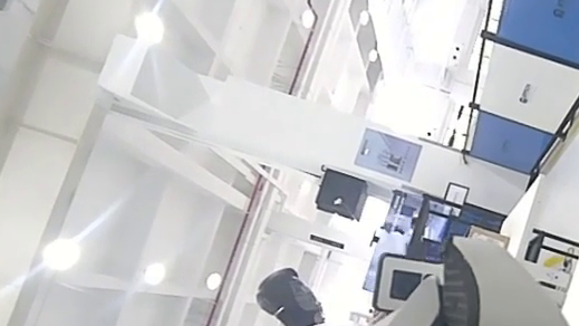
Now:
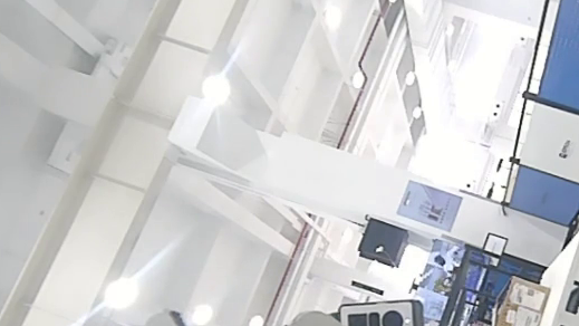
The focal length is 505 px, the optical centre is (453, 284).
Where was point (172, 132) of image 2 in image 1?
[102, 76]
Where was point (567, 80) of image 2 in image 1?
[526, 19]
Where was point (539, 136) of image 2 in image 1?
[499, 80]
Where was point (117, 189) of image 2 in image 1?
[45, 140]
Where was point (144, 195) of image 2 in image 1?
[77, 147]
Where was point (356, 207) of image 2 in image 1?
[312, 157]
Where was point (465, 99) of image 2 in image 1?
[423, 41]
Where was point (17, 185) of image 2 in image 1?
out of view
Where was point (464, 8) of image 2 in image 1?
out of view
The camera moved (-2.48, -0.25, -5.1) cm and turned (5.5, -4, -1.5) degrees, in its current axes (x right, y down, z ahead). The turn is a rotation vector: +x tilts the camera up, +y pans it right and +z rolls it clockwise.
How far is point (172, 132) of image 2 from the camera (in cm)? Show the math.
Same point in image 1: (102, 76)
Lens distortion: too large to triangulate
Depth ≈ 587.4 cm
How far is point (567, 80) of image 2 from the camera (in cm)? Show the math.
Same point in image 1: (526, 19)
Lens distortion: small
Corrected for the turn = (526, 19) rotated by (-5.5, 4, 1.5) degrees = (565, 77)
Disparity in y = 77 - 80 = -3 px, too small to triangulate
Depth ≈ 380.9 cm
